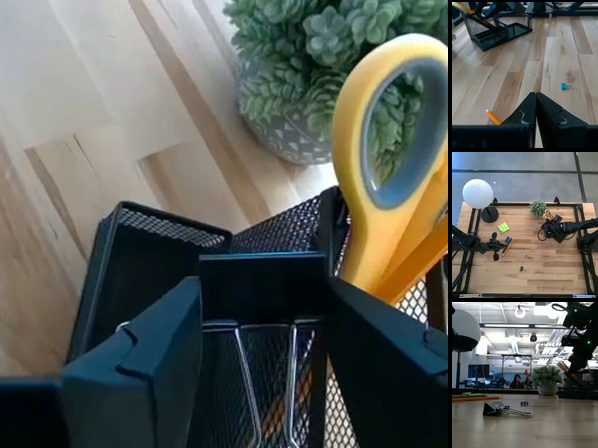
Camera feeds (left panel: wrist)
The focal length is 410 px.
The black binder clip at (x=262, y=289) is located eight millimetres from the end effector's fingertips.
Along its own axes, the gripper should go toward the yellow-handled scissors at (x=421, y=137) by forty-five millimetres right and thirty-eight millimetres up.
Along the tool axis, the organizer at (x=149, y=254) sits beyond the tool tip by seventy-nine millimetres.
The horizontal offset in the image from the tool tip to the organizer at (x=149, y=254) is forty-nine millimetres left.
